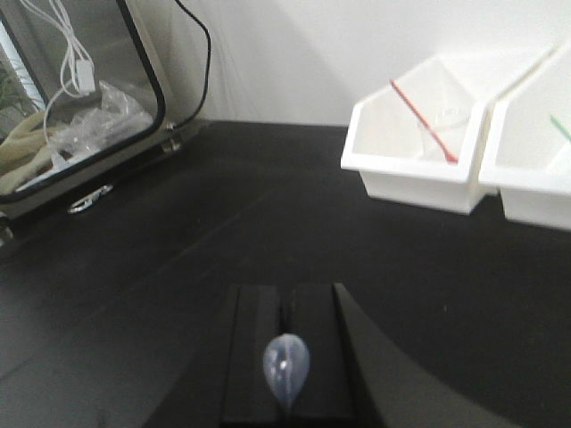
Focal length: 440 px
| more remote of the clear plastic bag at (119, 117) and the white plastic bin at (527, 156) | the clear plastic bag |
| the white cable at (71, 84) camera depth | 0.871m |
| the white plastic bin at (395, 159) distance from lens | 0.471m |
